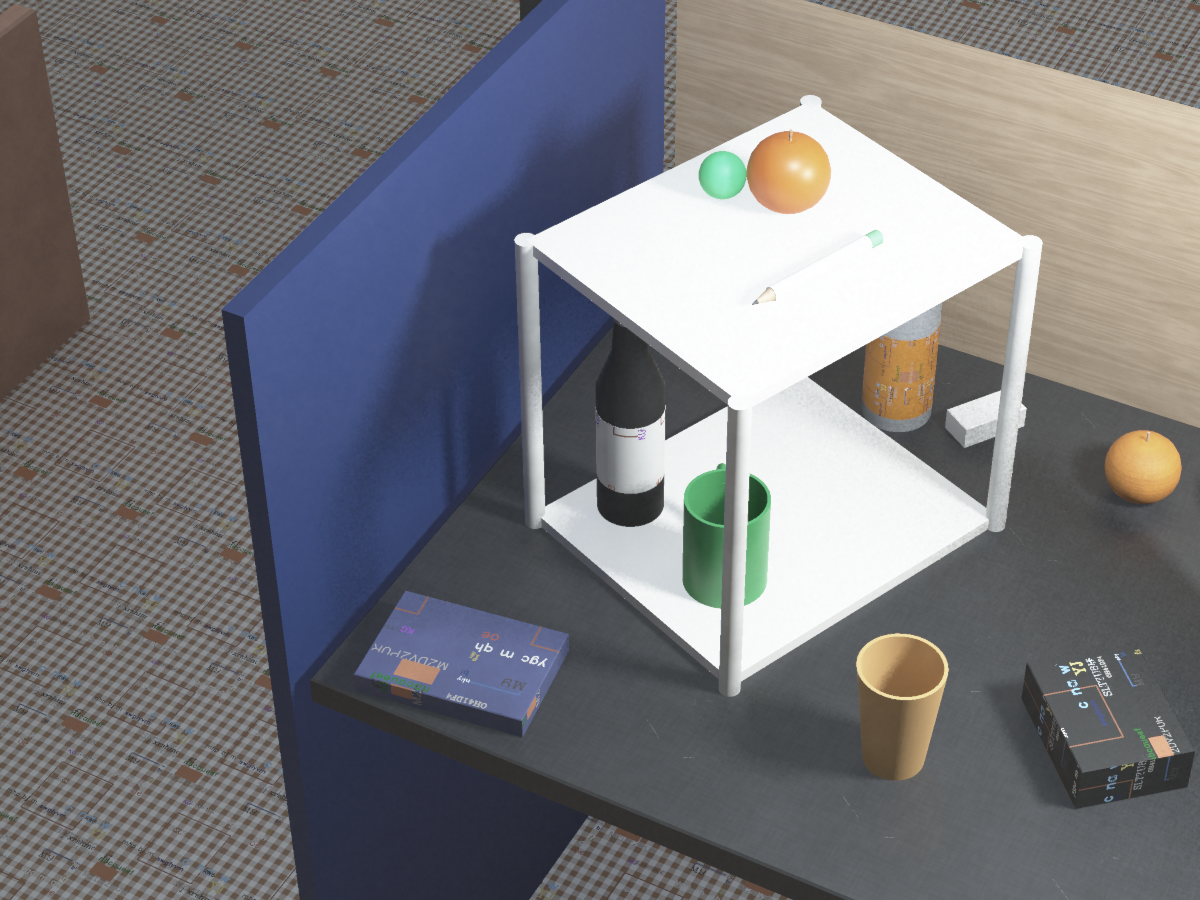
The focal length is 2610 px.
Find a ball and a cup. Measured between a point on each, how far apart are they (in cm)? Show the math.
Ball: at (722, 175), depth ≈ 212.8 cm
Cup: at (898, 702), depth ≈ 201.9 cm
Gap in the image plane ≈ 44.0 cm
Depth gap = 212.8 - 201.9 = 10.9 cm
Straight-line distance = √(gap in the image plane² + depth gap²) = √(44.0² + 10.9²) = 45.3 cm
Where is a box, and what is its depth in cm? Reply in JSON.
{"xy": [977, 419], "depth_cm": 238.9}
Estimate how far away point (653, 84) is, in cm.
247.2
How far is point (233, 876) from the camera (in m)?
2.92
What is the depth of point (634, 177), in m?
2.50
